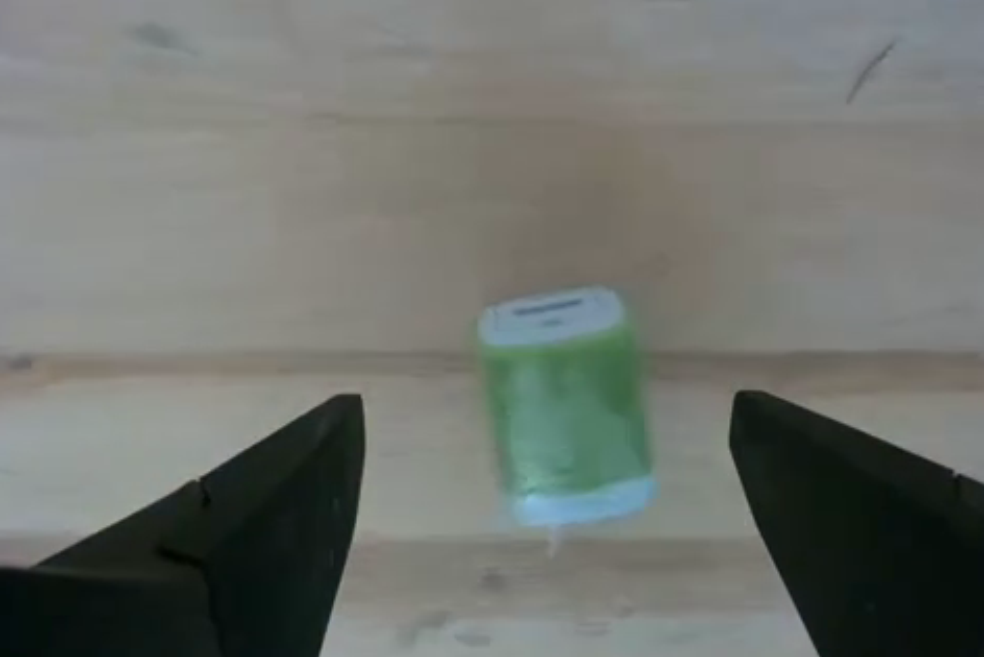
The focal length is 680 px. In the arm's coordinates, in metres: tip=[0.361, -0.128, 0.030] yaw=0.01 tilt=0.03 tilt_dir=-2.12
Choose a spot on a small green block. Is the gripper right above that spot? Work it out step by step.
Small green block: pixel (566, 409)
Where the gripper would land: (538, 360)
Error right in the image ≈ 0.005 m
Error up in the image ≈ -0.010 m
Image right, in the arm's axes = (cos(yaw), sin(yaw)) = (cos(0.01), sin(0.01)) = (1.000, 0.010)
Image up, in the arm's axes = (-sin(yaw), cos(yaw)) = (-0.010, 1.000)
Move = error right × image right + error up × image up = 0.005 × (1.000, 0.010) + (-0.010) × (-0.010, 1.000) = (0.005, -0.010) m
New position = tip + move = (0.361, -0.128) + (0.005, -0.010) = (0.366, -0.138) m
Length of the move = √(0.005² + (-0.010)²) = 0.011 m
Lined up (within 0.02 m)? 0.011 < 0.02, so yes
